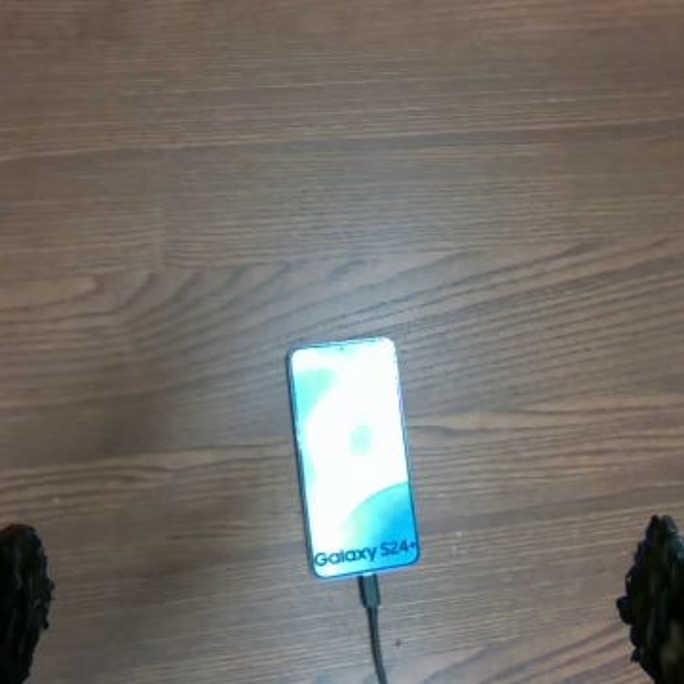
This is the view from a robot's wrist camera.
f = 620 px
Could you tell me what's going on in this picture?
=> A phone with a bright blue and white screen reading "Galaxy S24+" lies on a brown wood-grain surface with a black cable at its lower end, while two dark gripper tips show at the bottom corners.
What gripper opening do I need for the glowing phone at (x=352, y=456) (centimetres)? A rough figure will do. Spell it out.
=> seven centimetres
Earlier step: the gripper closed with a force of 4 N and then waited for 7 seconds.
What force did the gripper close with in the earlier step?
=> The gripper closed with a force of 4 N.
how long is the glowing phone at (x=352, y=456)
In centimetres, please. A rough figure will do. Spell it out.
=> sixteen centimetres
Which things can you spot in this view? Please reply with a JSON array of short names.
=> ["smartphone", "black cable", "wooden surface", "dark gripper tips"]
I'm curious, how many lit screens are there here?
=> There is one lit screen.
